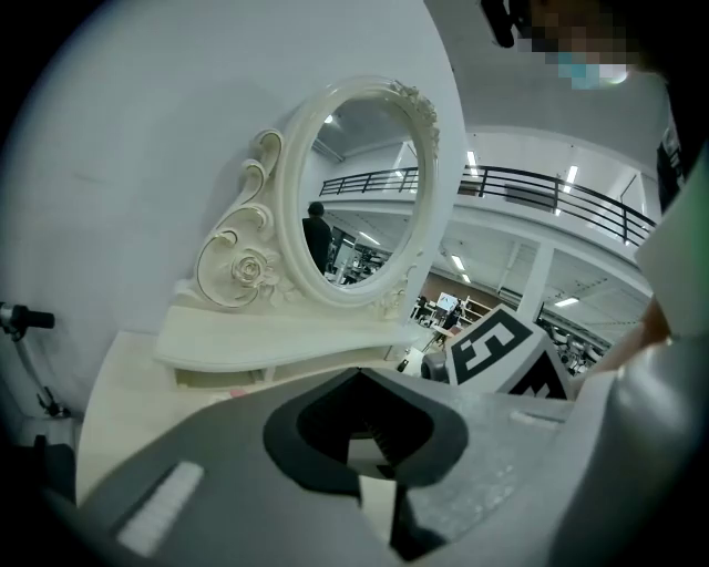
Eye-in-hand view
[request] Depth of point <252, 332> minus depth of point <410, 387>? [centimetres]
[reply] About 17.5cm.
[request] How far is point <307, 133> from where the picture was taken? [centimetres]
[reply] About 22.7cm.
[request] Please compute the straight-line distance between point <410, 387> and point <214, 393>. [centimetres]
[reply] About 29.0cm.
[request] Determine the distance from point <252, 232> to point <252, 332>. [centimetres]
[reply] About 17.2cm.
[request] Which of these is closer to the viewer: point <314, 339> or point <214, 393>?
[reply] Point <214, 393>.
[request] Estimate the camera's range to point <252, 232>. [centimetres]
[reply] About 25.2cm.
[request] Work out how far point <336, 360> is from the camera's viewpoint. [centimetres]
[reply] About 43.3cm.
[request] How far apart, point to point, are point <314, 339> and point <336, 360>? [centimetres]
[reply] About 14.8cm.
